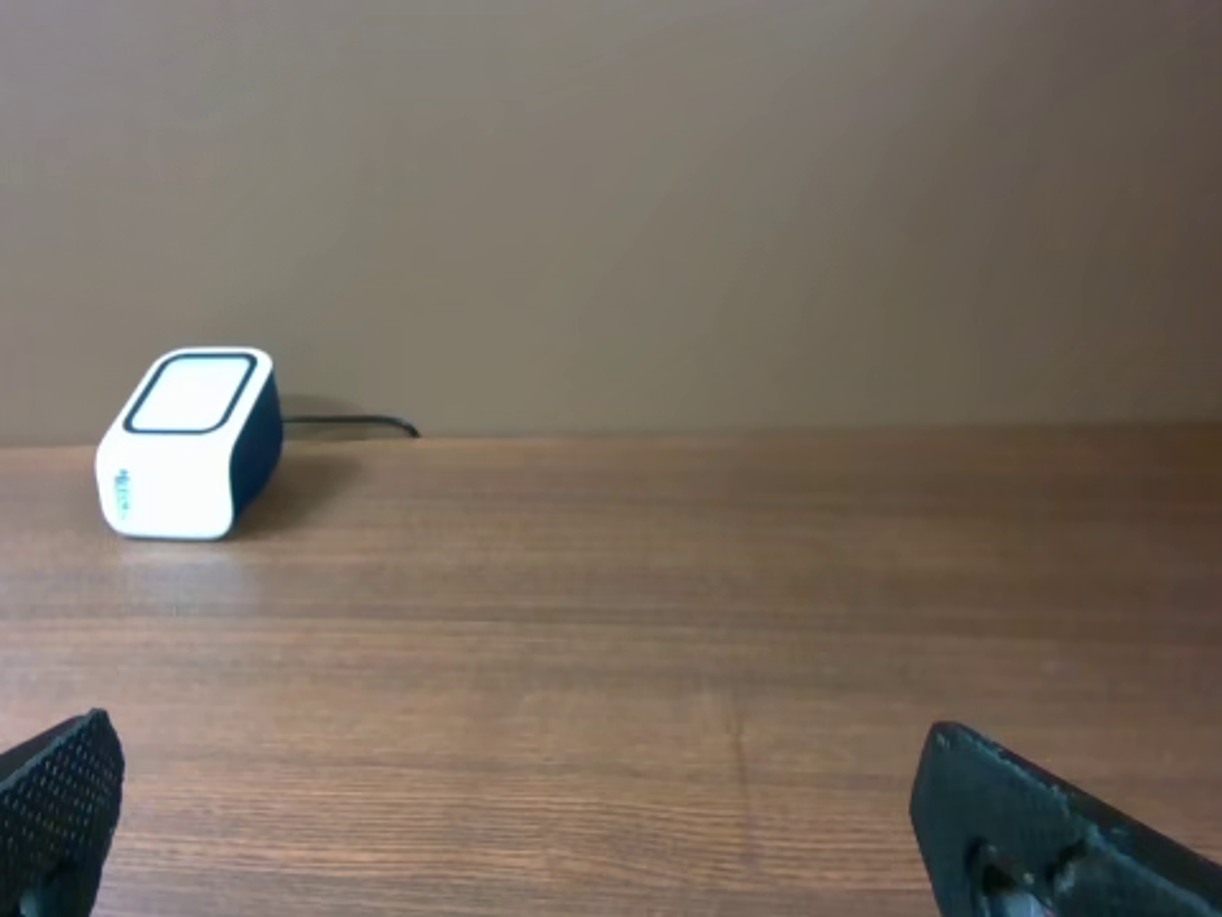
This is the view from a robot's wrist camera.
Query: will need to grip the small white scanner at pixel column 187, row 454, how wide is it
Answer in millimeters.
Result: approx. 111 mm
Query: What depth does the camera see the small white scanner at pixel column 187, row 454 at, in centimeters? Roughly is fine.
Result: approx. 50 cm
